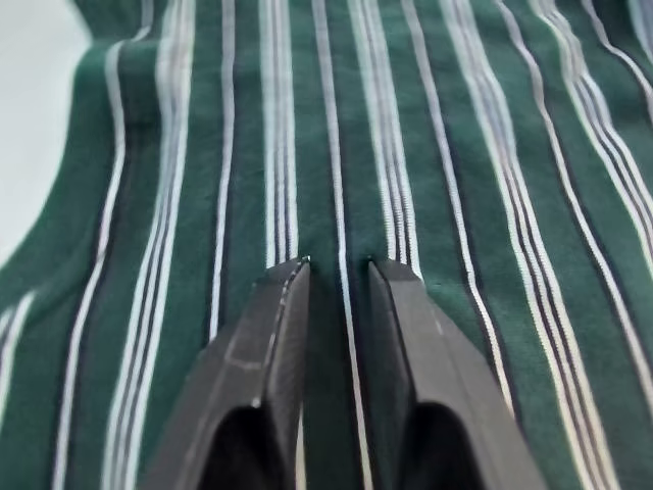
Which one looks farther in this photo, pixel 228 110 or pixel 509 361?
pixel 228 110

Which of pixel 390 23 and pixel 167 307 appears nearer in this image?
pixel 167 307

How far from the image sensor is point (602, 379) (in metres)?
0.093

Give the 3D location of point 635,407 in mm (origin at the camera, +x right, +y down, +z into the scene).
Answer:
(89, 43, 88)

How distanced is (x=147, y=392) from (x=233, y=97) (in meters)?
0.118

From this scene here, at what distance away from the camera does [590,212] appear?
0.387ft

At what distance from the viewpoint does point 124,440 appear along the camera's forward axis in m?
0.086

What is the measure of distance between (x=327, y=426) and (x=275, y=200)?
0.078 m

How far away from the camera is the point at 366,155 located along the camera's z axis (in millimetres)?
124

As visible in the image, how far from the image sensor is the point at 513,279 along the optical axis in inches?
4.17

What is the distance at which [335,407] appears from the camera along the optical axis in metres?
0.091

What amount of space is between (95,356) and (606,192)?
191mm

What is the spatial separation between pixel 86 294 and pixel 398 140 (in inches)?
4.97

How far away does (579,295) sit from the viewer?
104 mm

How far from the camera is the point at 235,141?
0.415 feet

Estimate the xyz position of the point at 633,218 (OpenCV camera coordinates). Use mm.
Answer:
(114, -15, 115)

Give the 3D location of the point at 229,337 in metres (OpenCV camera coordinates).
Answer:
(-0.021, 0.016, 0.064)

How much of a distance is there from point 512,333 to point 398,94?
0.108 meters

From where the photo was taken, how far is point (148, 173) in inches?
4.79

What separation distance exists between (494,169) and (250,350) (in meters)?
0.116

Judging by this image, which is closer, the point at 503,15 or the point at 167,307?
the point at 167,307
